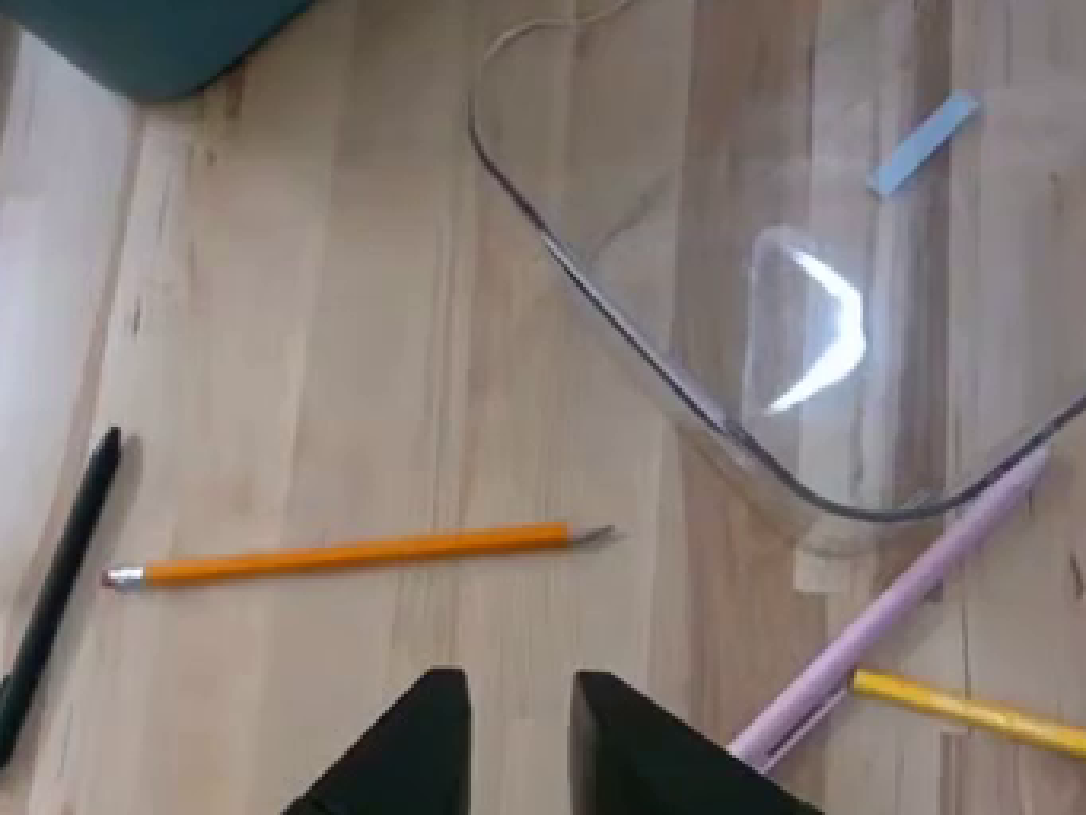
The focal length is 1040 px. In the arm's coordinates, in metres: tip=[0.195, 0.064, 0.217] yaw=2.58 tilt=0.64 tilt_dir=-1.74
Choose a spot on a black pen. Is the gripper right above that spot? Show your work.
Black pen: at (20, 689)
Where the gripper would land: (678, 769)
Gap right in the image ≈ -0.242 m
Gap up in the image ≈ 0.032 m
Image right, in the arm's axes = (cos(yaw), sin(yaw)) = (cos(2.58), sin(2.58)) = (-0.846, 0.533)
Image up, in the arm's axes = (-sin(yaw), cos(yaw)) = (-0.533, -0.846)
Move = gap right × image right + gap up × image up = -0.242 × (-0.846, 0.533) + 0.032 × (-0.533, -0.846) = (0.188, -0.156) m
New position = tip + move = (0.195, 0.064) + (0.188, -0.156) = (0.383, -0.092) m
Length of the move = √(0.188² + (-0.156)²) = 0.244 m
Lined up (within 0.02 m)? 0.244 ≥ 0.02, so no
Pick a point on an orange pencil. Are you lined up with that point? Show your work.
Orange pencil: at (543, 536)
Where the gripper would land: (678, 769)
Gap right in the image ≈ -0.040 m
Gap up in the image ≈ 0.077 m
Image right, in the arm's axes = (cos(yaw), sin(yaw)) = (cos(2.58), sin(2.58)) = (-0.846, 0.533)
Image up, in the arm's axes = (-sin(yaw), cos(yaw)) = (-0.533, -0.846)
Move = gap right × image right + gap up × image up = -0.040 × (-0.846, 0.533) + 0.077 × (-0.533, -0.846) = (-0.007, -0.086) m
New position = tip + move = (0.195, 0.064) + (-0.007, -0.086) = (0.188, -0.022) m
Length of the move = √((-0.007)² + (-0.086)²) = 0.086 m
Lined up (within 0.02 m)? 0.086 ≥ 0.02, so no
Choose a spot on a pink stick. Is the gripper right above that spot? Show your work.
Pink stick: at (785, 724)
Where the gripper would land: (678, 769)
Gap right in the image ≈ 0.033 m
Gap up in the image ≈ 0.013 m
Image right, in the arm's axes = (cos(yaw), sin(yaw)) = (cos(2.58), sin(2.58)) = (-0.846, 0.533)
Image up, in the arm's axes = (-sin(yaw), cos(yaw)) = (-0.533, -0.846)
Move = gap right × image right + gap up × image up = 0.033 × (-0.846, 0.533) + 0.013 × (-0.533, -0.846) = (-0.035, 0.007) m
New position = tip + move = (0.195, 0.064) + (-0.035, 0.007) = (0.160, 0.071) m
Length of the move = √((-0.035)² + 0.007²) = 0.036 m
Lined up (within 0.02 m)? 0.036 ≥ 0.02, so no
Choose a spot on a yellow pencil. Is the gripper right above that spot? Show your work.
Yellow pencil: at (1023, 727)
Where the gripper would land: (678, 769)
Gap right in the image ≈ 0.101 m
Gap up in the image ≈ 0.010 m
Image right, in the arm's axes = (cos(yaw), sin(yaw)) = (cos(2.58), sin(2.58)) = (-0.846, 0.533)
Image up, in the arm's axes = (-sin(yaw), cos(yaw)) = (-0.533, -0.846)
Move = gap right × image right + gap up × image up = 0.101 × (-0.846, 0.533) + 0.010 × (-0.533, -0.846) = (-0.091, 0.045) m
New position = tip + move = (0.195, 0.064) + (-0.091, 0.045) = (0.104, 0.109) m
Length of the move = √((-0.091)² + 0.045²) = 0.102 m
Lined up (within 0.02 m)? 0.102 ≥ 0.02, so no
